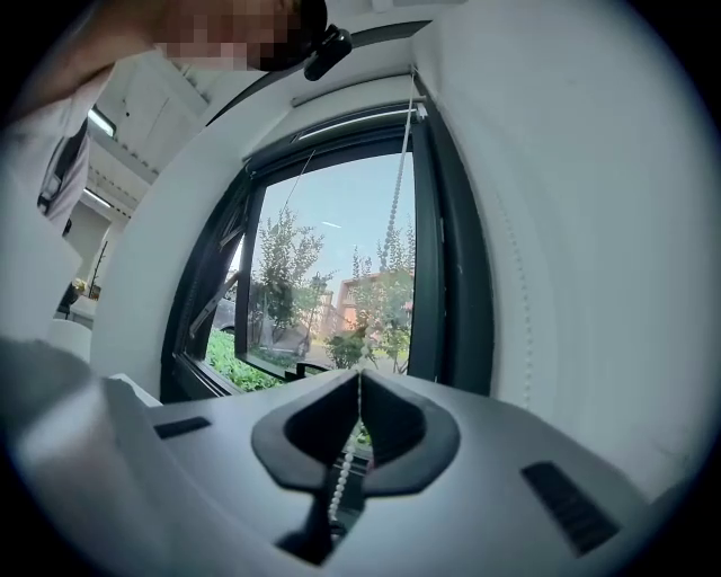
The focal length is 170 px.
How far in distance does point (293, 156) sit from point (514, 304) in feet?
2.410

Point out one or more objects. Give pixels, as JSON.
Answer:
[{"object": "blind", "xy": [355, 100]}, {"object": "bead chain", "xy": [341, 482]}]

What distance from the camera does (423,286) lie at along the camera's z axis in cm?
21.5

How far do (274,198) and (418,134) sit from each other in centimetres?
59.7

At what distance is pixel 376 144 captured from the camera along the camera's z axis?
439 millimetres

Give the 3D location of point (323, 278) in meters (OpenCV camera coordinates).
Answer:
(-0.109, -0.016, 0.501)

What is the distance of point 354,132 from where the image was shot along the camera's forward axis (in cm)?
42.4

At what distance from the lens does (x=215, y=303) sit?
514mm

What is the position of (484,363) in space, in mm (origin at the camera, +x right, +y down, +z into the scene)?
(120, 76, 133)

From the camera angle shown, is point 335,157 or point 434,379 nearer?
point 434,379

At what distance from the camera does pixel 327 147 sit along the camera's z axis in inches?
18.38

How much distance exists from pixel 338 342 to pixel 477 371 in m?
0.376

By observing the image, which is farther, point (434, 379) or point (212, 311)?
point (212, 311)

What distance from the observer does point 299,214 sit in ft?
1.880

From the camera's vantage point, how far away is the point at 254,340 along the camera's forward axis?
22.44 inches

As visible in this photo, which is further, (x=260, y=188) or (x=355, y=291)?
(x=260, y=188)

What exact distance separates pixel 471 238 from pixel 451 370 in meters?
0.154

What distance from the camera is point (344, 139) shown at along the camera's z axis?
0.443 m
